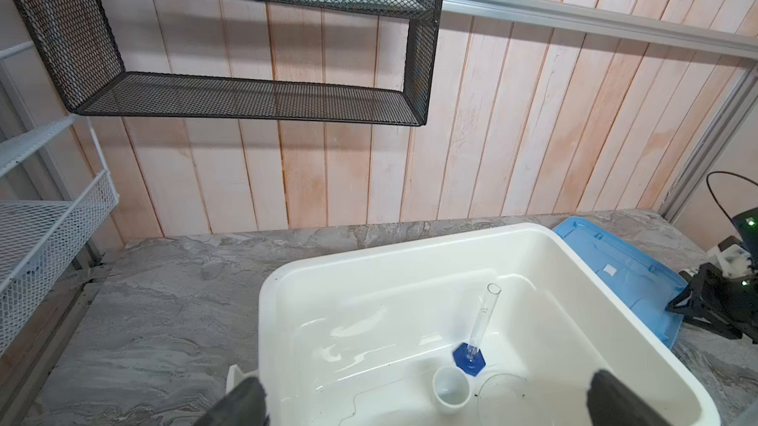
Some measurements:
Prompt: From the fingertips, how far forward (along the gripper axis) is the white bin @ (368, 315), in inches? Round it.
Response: around 8 in

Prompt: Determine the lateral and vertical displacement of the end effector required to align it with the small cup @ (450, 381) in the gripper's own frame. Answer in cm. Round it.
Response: 3 cm right and 26 cm down

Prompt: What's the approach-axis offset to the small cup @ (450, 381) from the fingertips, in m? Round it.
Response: around 0.20 m

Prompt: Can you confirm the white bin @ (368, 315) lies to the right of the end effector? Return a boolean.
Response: false

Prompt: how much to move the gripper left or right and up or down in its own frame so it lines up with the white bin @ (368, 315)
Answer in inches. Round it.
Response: 2 in left and 7 in down

